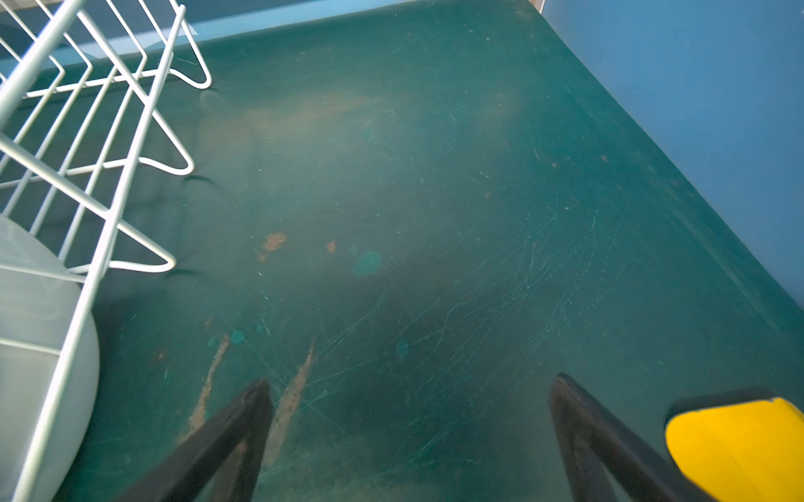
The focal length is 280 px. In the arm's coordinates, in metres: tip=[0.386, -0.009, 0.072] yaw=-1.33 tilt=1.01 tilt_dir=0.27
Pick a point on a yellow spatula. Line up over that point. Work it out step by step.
Yellow spatula: pixel (739, 444)
Where the gripper would land: (406, 397)
Error right in the image ≈ 0.151 m
Error up in the image ≈ -0.020 m
Image right, in the arm's axes = (cos(yaw), sin(yaw)) = (cos(-1.33), sin(-1.33)) = (0.238, -0.971)
Image up, in the arm's axes = (-sin(yaw), cos(yaw)) = (0.971, 0.238)
Move = error right × image right + error up × image up = 0.151 × (0.238, -0.971) + (-0.020) × (0.971, 0.238) = (0.017, -0.151) m
Target = tip + move = (0.386, -0.009) + (0.017, -0.151) = (0.403, -0.160) m
Distance to move = √(0.017² + (-0.151)²) = 0.152 m
Lined up to begin with (within 0.02 m)? 0.152 ≥ 0.02, so no
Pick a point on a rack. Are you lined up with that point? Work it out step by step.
Rack: pixel (110, 230)
Where the gripper would land: (406, 397)
Error right in the image ≈ -0.136 m
Error up in the image ≈ 0.061 m
Image right, in the arm's axes = (cos(yaw), sin(yaw)) = (cos(-1.33), sin(-1.33)) = (0.238, -0.971)
Image up, in the arm's axes = (-sin(yaw), cos(yaw)) = (0.971, 0.238)
Move = error right × image right + error up × image up = -0.136 × (0.238, -0.971) + 0.061 × (0.971, 0.238) = (0.027, 0.147) m
Target = tip + move = (0.386, -0.009) + (0.027, 0.147) = (0.413, 0.138) m
Distance to move = √(0.027² + 0.147²) = 0.149 m
Lined up (within 0.02 m)? 0.149 ≥ 0.02, so no
